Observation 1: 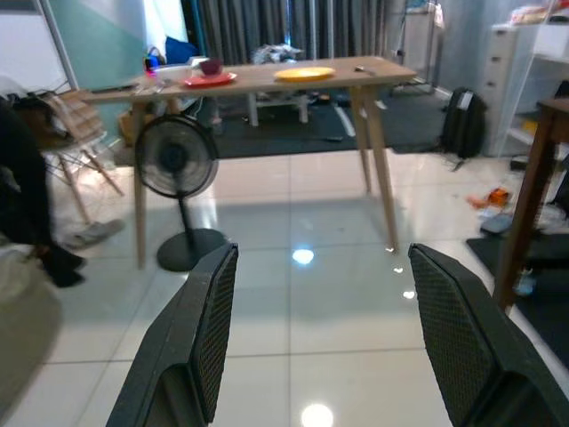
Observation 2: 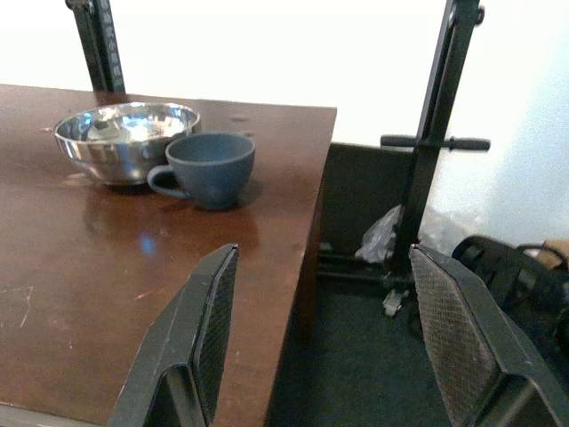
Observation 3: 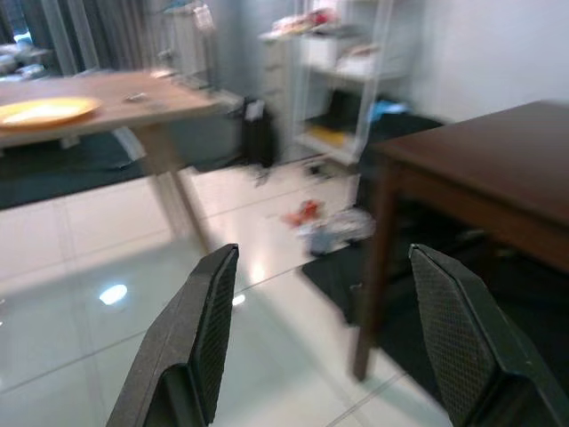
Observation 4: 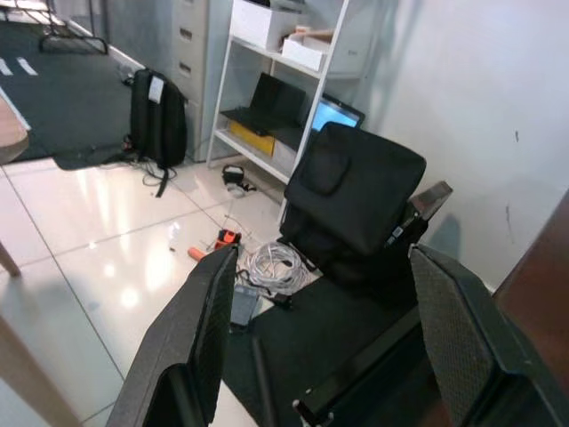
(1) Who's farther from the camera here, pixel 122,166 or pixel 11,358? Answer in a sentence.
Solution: Of the pair pixel 122,166 and pixel 11,358, the one farther out is pixel 122,166.
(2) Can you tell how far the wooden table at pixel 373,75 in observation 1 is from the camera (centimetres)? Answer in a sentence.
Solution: The distance from the camera to the wooden table at pixel 373,75 in observation 1 is 105.6 cm.
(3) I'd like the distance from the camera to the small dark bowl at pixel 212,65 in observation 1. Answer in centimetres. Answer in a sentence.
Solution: Along the camera's viewing axis, the small dark bowl at pixel 212,65 in observation 1 is 122.5 cm out.
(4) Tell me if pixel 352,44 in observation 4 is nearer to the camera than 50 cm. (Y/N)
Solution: N.
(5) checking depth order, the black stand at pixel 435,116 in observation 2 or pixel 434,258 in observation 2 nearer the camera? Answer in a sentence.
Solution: Between the black stand at pixel 435,116 in observation 2 and pixel 434,258 in observation 2, the one more in the foreground is pixel 434,258 in observation 2.
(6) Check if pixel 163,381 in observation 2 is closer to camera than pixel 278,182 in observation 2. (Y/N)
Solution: Y.
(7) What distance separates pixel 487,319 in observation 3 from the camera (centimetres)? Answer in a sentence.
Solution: Pixel 487,319 in observation 3 has a depth from the camera of 7.4 cm.
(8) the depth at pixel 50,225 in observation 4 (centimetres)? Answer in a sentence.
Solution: Looking through the camera, pixel 50,225 in observation 4 is about 114.6 cm away.
